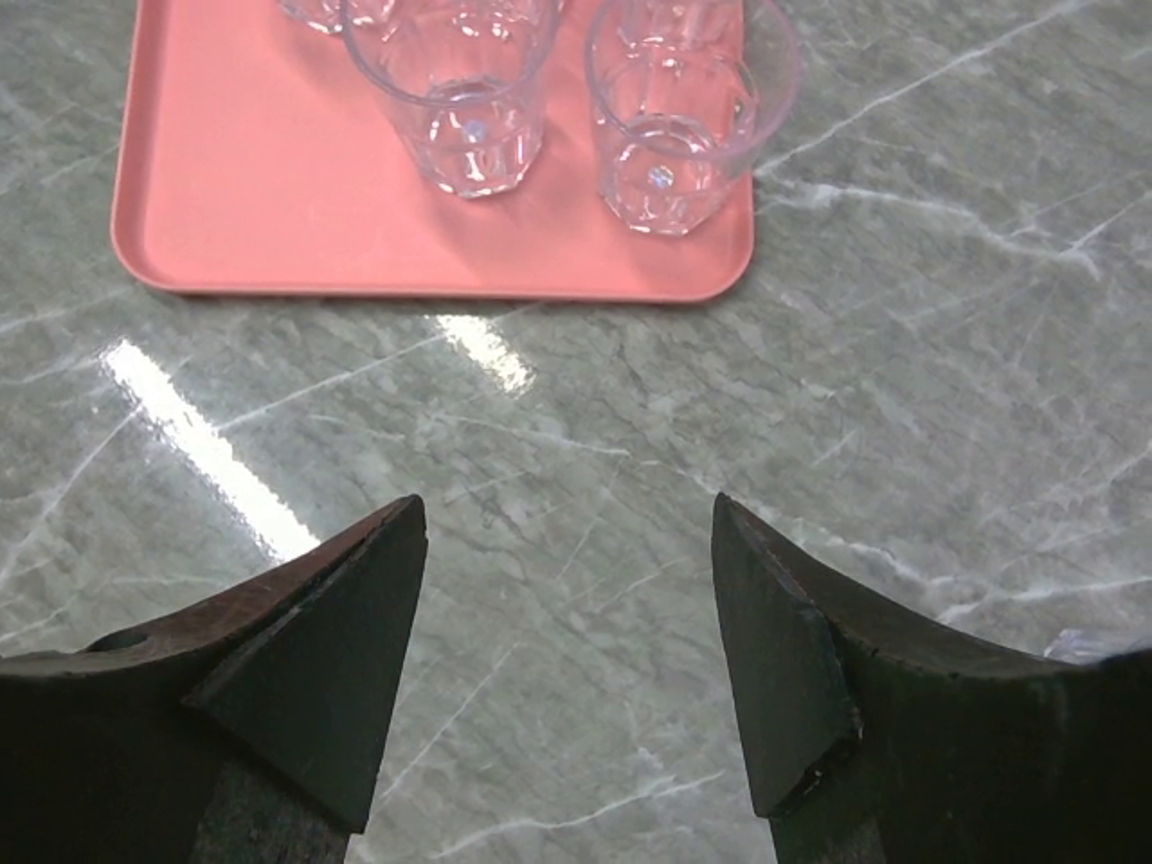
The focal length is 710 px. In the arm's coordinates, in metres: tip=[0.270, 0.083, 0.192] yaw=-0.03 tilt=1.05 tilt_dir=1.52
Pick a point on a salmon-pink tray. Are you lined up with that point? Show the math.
Salmon-pink tray: at (265, 179)
Spot straight below the gripper: (565, 538)
Offset right in the image ≈ -0.151 m
Offset up in the image ≈ 0.176 m
Image right, in the arm's axes = (cos(yaw), sin(yaw)) = (cos(-0.03), sin(-0.03)) = (1.000, -0.030)
Image up, in the arm's axes = (-sin(yaw), cos(yaw)) = (0.030, 1.000)
Move = offset right × image right + offset up × image up = -0.151 × (1.000, -0.030) + 0.176 × (0.030, 1.000) = (-0.146, 0.181) m
New position = tip + move = (0.270, 0.083) + (-0.146, 0.181) = (0.124, 0.264) m
Length of the move = √((-0.146)² + 0.181²) = 0.233 m
Lined up (within 0.02 m)? 0.233 ≥ 0.02, so no
